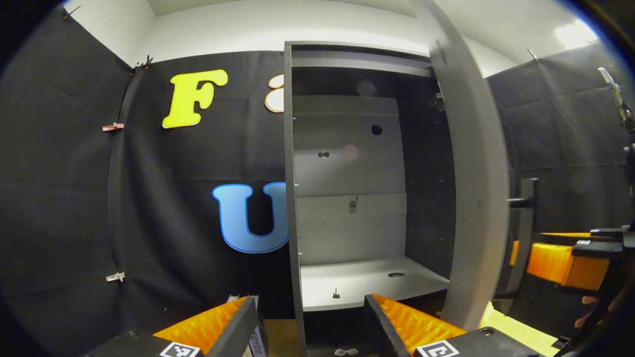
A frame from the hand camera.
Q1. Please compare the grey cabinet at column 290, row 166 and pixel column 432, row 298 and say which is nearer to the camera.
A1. grey cabinet at column 290, row 166

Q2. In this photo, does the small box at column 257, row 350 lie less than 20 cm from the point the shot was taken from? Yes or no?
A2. No

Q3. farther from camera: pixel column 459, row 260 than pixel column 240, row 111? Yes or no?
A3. No

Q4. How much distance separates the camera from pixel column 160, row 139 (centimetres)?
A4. 78.2

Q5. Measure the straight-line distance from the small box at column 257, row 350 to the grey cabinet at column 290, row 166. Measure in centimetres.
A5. 59.8

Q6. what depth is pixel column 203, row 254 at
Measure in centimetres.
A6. 78.1

